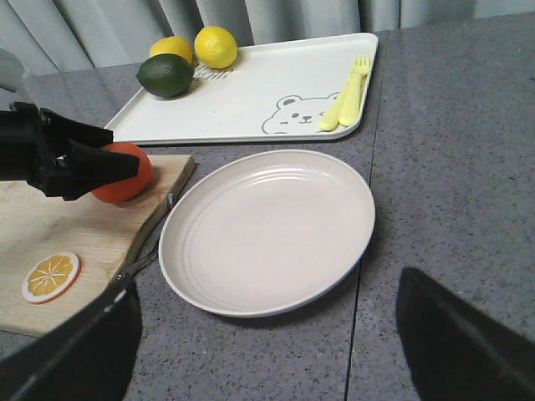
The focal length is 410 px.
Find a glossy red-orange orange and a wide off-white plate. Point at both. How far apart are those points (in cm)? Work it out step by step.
Glossy red-orange orange: pixel (119, 191), depth ≈ 44.2 cm
Wide off-white plate: pixel (273, 227), depth ≈ 38.9 cm
Gap in the image plane ≈ 16.9 cm
Depth gap = 44.2 - 38.9 = 5.3 cm
Straight-line distance = √(gap in the image plane² + depth gap²) = √(16.9² + 5.3²) = 17.7 cm
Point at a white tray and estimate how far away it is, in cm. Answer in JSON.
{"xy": [279, 85], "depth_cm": 60.0}
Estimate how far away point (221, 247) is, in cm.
38.8
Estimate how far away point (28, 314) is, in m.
0.37
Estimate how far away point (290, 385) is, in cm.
27.7
